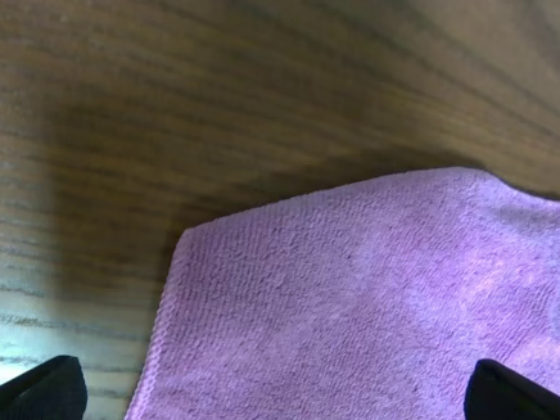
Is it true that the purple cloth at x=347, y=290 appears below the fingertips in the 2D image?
no
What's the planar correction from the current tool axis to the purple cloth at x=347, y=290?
right 0.030 m and down 0.020 m
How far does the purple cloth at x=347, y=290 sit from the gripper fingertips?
about 0.075 m
